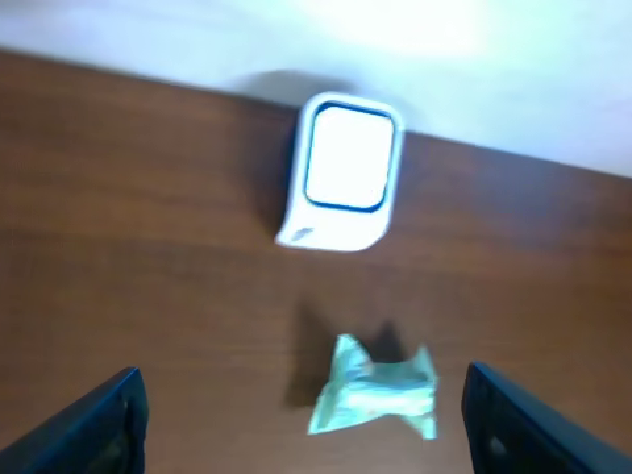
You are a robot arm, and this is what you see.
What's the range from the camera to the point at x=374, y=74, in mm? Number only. 380
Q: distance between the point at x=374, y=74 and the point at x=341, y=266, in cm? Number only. 17.9
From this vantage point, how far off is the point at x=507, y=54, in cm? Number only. 34.8
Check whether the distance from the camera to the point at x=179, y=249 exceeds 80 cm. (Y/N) N
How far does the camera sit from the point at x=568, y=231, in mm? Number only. 521
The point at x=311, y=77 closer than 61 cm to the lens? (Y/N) Y
